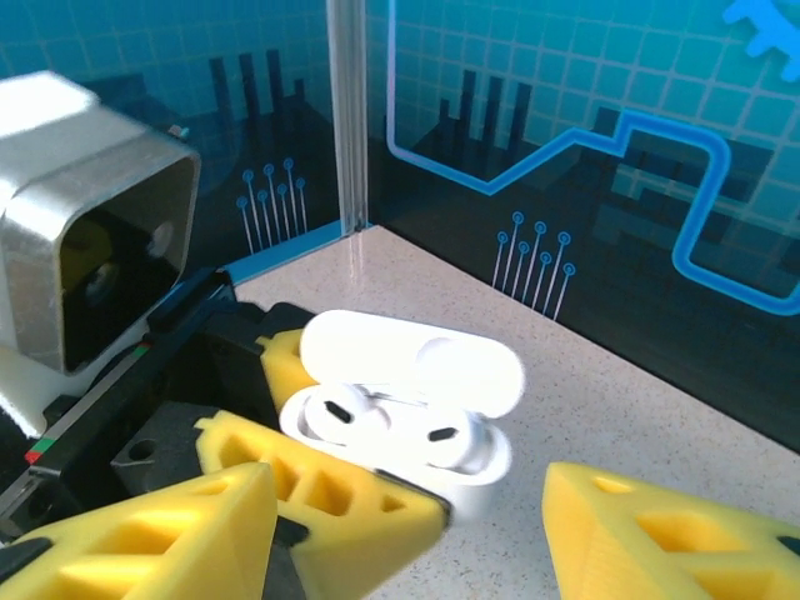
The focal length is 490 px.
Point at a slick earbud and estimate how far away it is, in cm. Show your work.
Pixel: (340, 413)
Edges: (303, 414), (384, 414)
Span in pixels = 384 − 303 = 81 px
Real span ≈ 2.2 cm
Distance = focal length × real span / span in pixels = 490 × 2.2 / 81 = 13.3 cm
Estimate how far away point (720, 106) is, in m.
0.458
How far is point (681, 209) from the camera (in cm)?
52.0
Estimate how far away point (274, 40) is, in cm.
69.1
